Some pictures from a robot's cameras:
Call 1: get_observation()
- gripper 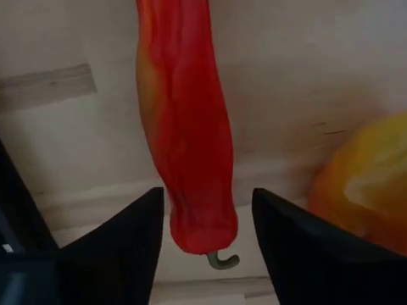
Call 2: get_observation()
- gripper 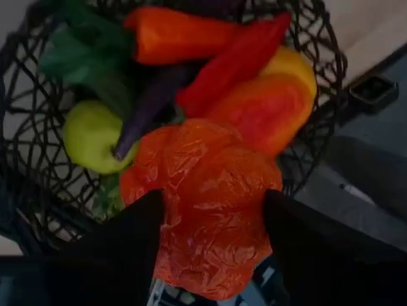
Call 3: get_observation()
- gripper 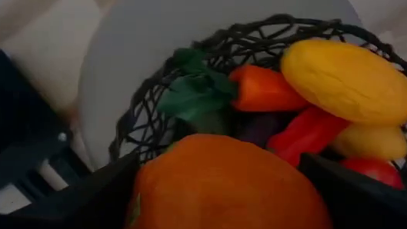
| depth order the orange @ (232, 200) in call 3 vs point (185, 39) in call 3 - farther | point (185, 39) in call 3 |
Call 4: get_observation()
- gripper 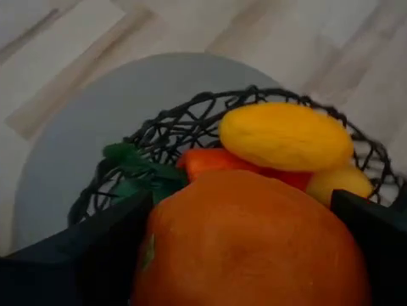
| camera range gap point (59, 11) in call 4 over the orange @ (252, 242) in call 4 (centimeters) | 24.2 |
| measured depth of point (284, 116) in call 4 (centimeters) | 21.1 |
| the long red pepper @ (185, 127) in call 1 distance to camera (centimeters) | 9.6 |
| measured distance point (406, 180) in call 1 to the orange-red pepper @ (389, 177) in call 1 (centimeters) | 0.5 |
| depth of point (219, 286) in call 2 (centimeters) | 10.6 |
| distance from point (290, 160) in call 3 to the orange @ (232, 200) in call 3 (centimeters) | 16.9 |
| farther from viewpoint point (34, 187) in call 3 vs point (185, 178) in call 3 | point (34, 187) in call 3 |
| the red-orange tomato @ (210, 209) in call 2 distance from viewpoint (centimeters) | 10.0 |
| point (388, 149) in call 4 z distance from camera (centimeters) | 38.3 |
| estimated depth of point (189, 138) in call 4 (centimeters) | 26.3 |
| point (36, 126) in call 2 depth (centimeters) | 28.0 |
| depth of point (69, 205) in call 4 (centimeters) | 29.2 |
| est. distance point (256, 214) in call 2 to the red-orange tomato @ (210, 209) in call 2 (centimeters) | 1.9 |
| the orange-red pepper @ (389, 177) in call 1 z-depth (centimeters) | 9.8 |
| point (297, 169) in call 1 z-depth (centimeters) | 13.6 |
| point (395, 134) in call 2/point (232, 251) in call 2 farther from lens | point (395, 134) in call 2 |
